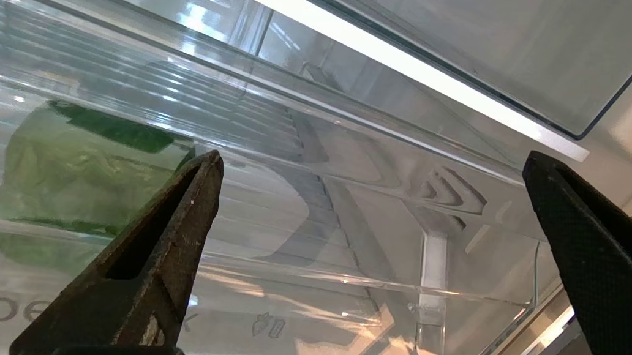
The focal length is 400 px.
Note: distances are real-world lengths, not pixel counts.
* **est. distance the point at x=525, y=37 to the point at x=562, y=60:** 2.9 cm
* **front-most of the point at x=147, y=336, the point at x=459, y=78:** The point at x=147, y=336
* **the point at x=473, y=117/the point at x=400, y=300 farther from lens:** The point at x=400, y=300
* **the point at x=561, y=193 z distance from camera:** 9.8 cm
